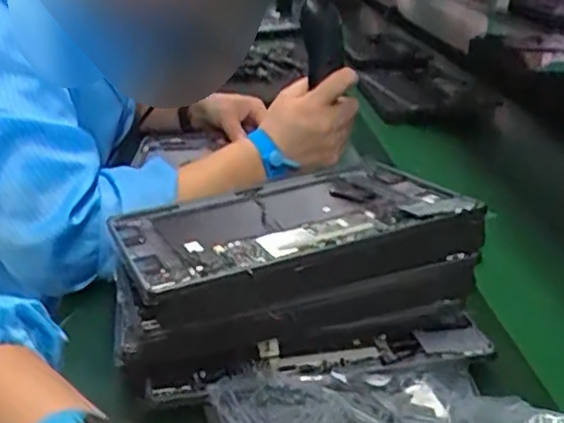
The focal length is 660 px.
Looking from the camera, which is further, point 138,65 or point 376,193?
point 138,65

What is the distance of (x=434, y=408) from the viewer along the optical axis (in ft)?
1.456

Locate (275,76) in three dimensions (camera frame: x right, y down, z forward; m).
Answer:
(-0.011, -0.235, 1.147)

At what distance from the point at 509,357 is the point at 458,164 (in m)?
0.552

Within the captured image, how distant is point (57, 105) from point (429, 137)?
2.034 feet

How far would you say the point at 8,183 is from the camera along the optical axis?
0.562m

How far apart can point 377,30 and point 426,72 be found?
291 mm

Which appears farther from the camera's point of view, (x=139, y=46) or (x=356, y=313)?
(x=139, y=46)

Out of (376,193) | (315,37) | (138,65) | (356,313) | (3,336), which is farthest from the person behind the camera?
(138,65)

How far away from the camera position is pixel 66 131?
58.6 cm

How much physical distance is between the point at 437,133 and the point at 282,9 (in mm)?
676

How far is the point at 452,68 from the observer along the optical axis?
1162mm

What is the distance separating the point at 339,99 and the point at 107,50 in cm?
38.9

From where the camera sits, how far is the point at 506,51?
59.97 inches

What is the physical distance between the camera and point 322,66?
25.41 inches

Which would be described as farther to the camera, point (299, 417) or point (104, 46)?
point (104, 46)

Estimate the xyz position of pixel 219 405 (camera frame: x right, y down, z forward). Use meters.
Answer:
(-0.041, 0.129, 0.436)

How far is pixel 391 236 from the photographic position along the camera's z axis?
1.514 feet

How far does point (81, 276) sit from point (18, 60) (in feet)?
0.651

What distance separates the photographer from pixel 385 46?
1.335 meters

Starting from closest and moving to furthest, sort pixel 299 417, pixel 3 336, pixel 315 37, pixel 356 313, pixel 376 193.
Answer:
pixel 3 336
pixel 299 417
pixel 356 313
pixel 376 193
pixel 315 37

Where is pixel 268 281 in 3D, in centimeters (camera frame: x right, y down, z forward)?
(-0.8, 4.4, 41.3)

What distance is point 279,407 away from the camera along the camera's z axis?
0.427 m
